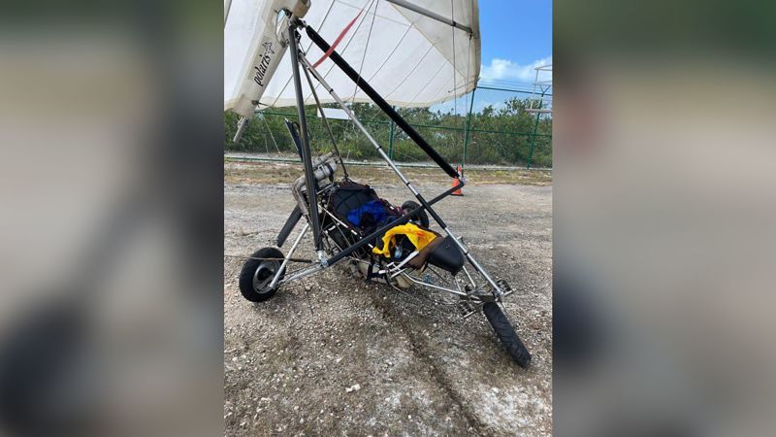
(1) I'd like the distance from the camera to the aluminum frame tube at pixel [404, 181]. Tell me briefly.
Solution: About 2.92 metres from the camera.
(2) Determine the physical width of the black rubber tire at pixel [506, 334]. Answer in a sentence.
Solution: I'd estimate 0.11 metres.
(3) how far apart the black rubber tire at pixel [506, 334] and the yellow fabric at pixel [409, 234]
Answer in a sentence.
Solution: My estimate is 0.86 metres.
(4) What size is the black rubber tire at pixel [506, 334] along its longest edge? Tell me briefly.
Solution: Roughly 0.45 metres.
